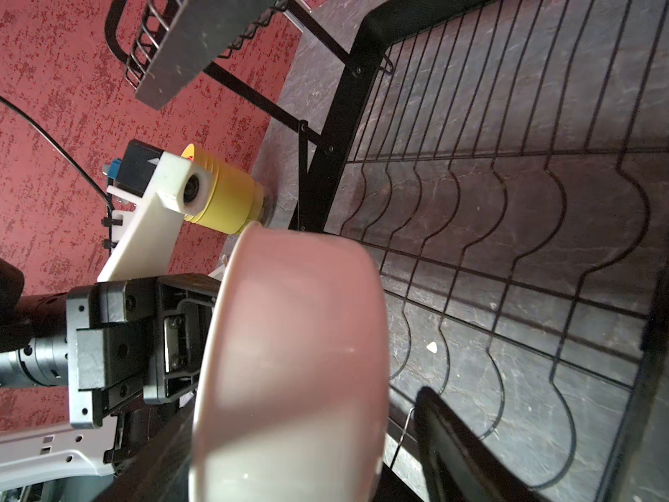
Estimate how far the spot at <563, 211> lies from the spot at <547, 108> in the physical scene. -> ~7.6 cm
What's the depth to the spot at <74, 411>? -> ~12.7 cm
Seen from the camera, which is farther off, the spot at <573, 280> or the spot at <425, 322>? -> the spot at <425, 322>
